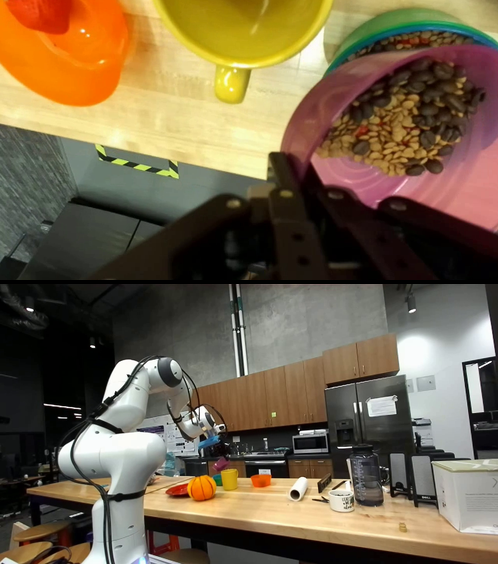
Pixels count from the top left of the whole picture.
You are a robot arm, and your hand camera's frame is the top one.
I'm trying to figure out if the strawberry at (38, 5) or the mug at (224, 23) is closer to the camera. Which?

the mug

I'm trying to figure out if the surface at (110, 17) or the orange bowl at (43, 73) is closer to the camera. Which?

the surface at (110, 17)

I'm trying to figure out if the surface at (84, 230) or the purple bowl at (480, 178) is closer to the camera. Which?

the purple bowl at (480, 178)

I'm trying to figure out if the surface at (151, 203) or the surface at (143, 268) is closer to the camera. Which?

the surface at (143, 268)

